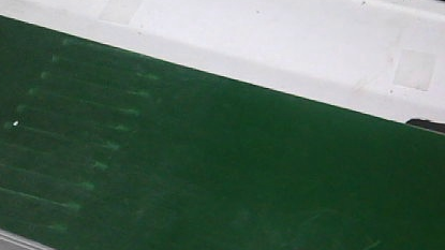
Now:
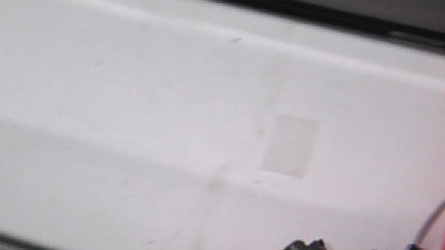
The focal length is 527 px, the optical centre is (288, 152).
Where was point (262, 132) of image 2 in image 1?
[390, 60]
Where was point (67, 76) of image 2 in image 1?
[231, 19]
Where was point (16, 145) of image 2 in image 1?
[190, 60]
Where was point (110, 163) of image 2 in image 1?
[268, 75]
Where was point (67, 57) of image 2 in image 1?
[231, 7]
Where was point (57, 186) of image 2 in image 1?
hidden
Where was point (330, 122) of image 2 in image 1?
[444, 56]
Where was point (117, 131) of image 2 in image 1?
[273, 55]
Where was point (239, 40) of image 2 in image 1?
[367, 3]
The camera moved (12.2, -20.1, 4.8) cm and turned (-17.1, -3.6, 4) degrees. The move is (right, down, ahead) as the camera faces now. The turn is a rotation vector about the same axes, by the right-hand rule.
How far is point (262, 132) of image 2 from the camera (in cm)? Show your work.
In image 1: (390, 60)
Lens distortion: small
Without the rotation = (390, 60) rotated by (17.1, 3.6, -4) degrees = (425, -129)
Shift in y = -129 - 132 = -261 px
Pixels from centre = -129 - 152 = -281 px
Depth = (focal length · move down - pixels from centre · move ahead) / shift = (527 · (-20.1) - (-281) · 4.8) / (-261) = (-10592.7 - (-1348.8)) / (-261) = -9243.9 / (-261) = 35.4 cm
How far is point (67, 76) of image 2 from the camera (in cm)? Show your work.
In image 1: (231, 19)
Lens distortion: small
Without the rotation = (231, 19) rotated by (17.1, 3.6, -4) degrees = (243, -162)
Shift in y = -162 - 76 = -238 px
Pixels from centre = -162 - 152 = -314 px
Depth = (focal length · move down - pixels from centre · move ahead) / shift = (527 · (-20.1) - (-314) · 4.8) / (-238) = (-10592.7 - (-1507.2)) / (-238) = -9085.5 / (-238) = 38.2 cm
